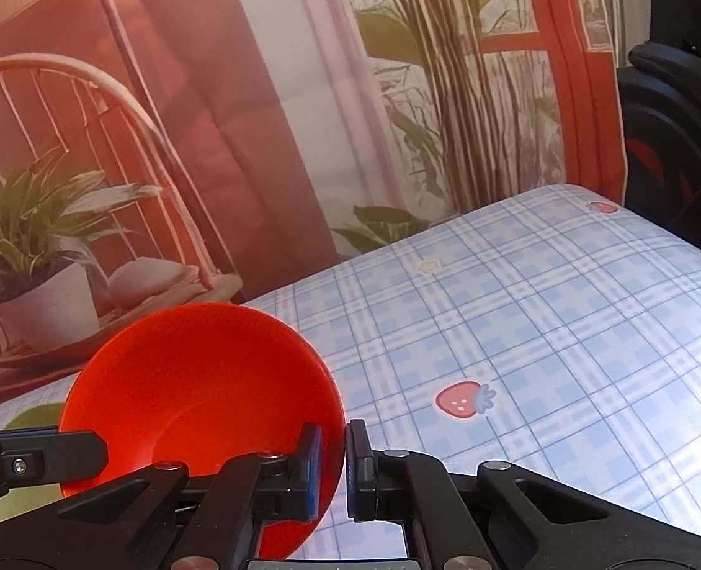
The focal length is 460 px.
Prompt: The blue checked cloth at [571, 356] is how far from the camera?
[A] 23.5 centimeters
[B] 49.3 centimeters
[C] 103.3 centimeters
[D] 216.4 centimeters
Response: A

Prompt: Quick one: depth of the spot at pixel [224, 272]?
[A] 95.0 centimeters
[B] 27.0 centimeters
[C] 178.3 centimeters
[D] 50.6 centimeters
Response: D

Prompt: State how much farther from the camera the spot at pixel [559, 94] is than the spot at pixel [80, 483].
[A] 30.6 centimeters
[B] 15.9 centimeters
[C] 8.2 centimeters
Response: A

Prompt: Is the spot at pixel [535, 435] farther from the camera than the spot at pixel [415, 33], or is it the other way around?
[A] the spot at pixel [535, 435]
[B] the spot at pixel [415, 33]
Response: B

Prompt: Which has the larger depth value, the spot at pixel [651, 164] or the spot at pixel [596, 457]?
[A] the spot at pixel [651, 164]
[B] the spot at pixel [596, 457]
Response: A

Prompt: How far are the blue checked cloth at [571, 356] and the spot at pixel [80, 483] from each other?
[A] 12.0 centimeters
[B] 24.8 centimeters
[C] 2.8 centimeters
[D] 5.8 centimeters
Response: B

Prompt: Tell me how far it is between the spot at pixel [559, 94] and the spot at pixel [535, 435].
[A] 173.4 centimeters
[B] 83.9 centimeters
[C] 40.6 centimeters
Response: C

